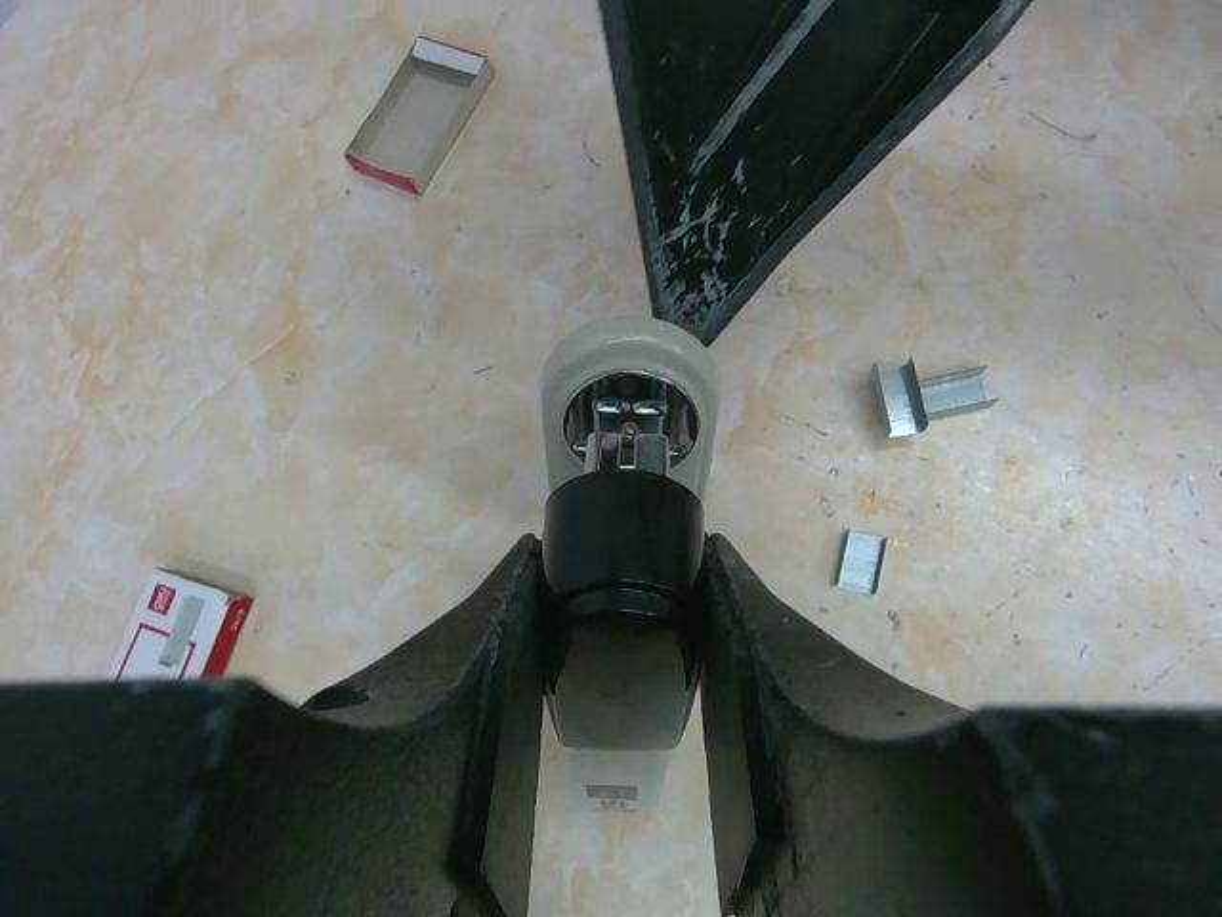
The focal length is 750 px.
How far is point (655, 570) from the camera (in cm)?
11.2
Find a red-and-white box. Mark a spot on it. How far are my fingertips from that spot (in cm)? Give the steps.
Where the fingertips would meet: pixel (625, 556), depth ≈ 14.9 cm
Red-and-white box: pixel (184, 629), depth ≈ 26.9 cm
Ahead = object depth - fingertip depth = 26.9 - 14.9 = 12.0 cm
Right of the fingertips ≈ -16.0 cm
Down from the fingertips ≈ 4.3 cm
Total distance = √(ahead² + right² + down²) = √(12.0² + (-16.0)² + 4.3²) = 20.5 cm
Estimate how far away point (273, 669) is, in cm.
27.3
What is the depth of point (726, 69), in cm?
11.9
